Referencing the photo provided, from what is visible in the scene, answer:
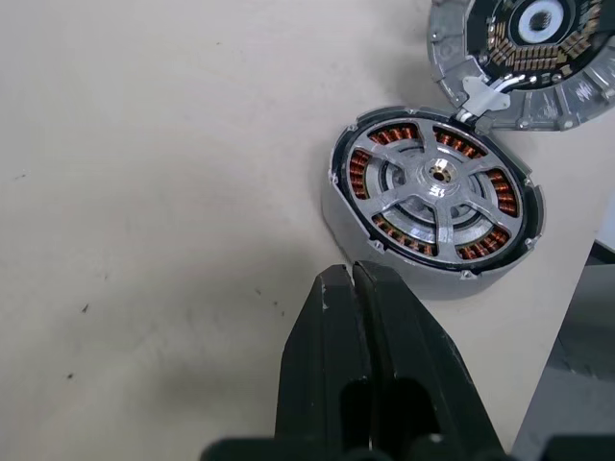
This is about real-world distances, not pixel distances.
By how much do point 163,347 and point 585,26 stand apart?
183 mm

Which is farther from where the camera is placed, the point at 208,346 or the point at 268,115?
the point at 268,115

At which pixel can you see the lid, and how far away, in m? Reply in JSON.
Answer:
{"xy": [524, 54], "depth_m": 0.148}

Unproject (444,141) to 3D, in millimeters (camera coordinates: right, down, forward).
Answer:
(57, -39, 160)

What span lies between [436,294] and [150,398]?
0.328ft

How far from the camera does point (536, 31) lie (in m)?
0.145

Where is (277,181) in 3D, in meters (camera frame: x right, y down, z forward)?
(-0.013, -0.021, 0.157)

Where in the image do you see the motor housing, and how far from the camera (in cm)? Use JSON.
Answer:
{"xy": [435, 191], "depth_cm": 14.3}

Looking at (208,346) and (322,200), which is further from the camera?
(322,200)

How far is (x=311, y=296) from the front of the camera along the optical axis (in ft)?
0.270

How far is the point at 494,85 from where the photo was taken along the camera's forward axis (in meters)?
0.156

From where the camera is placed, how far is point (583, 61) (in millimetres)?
138

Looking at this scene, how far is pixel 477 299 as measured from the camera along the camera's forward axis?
0.144m

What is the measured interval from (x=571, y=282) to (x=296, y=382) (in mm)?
145

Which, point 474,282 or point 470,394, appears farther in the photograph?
point 474,282

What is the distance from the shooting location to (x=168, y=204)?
143 millimetres

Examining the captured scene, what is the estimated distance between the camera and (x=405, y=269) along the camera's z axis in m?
0.129

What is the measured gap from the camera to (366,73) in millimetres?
205

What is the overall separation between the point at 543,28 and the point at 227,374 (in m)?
0.170
